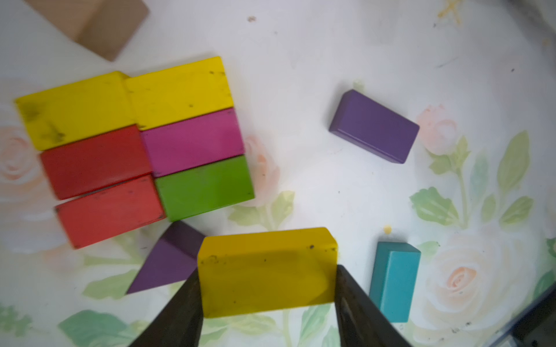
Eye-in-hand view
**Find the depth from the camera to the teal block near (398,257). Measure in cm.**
15.7

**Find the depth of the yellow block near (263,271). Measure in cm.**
8.6

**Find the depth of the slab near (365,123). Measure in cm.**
14.1

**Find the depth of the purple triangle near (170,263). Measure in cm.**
12.1

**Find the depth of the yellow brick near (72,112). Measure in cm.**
11.7

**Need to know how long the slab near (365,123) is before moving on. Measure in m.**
0.063

